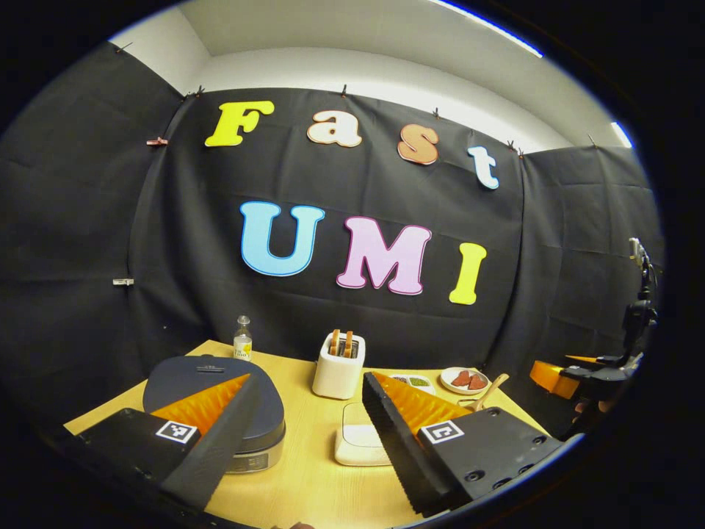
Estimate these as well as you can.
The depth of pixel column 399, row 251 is 910 mm.
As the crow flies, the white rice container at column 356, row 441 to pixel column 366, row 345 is 503 mm.
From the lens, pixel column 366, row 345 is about 873 mm away.
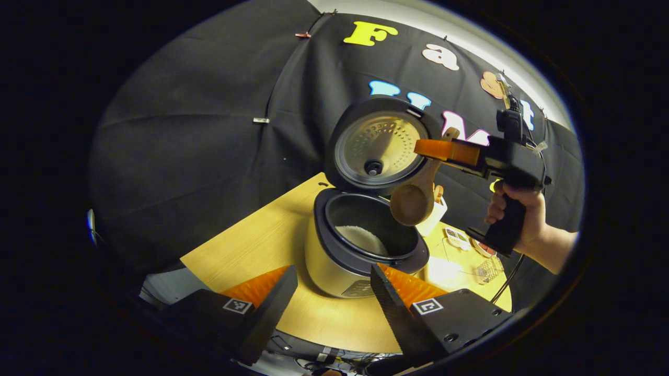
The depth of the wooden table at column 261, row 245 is 343 mm.
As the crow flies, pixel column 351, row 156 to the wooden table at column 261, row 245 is 306 mm.
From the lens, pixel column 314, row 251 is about 255 mm away.
